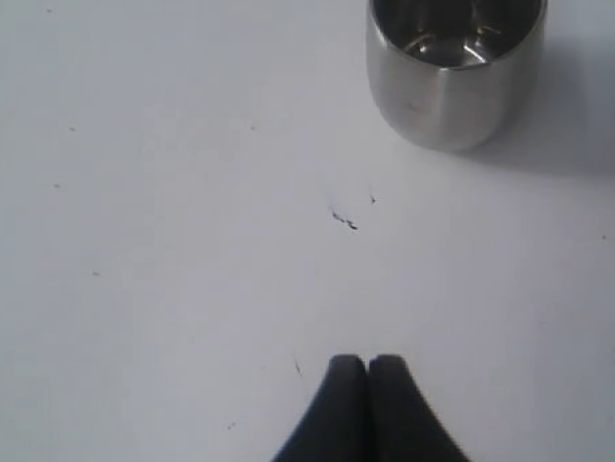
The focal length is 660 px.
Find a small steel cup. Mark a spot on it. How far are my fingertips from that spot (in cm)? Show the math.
Where the fingertips would meet: at (365, 404), depth: about 12.0 cm
Small steel cup: at (458, 2), depth: about 29.8 cm
Ahead = object depth - fingertip depth = 29.8 - 12.0 = 17.8 cm
Right of the fingertips: about 4.4 cm
Down from the fingertips: about -13.3 cm
Distance = sqrt(ahead^2 + right^2 + down^2) = sqrt(17.8^2 + 4.4^2 + (-13.3)^2) = 22.7 cm
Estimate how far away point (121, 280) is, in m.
0.307
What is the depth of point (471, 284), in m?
0.291
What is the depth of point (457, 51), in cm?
32.0
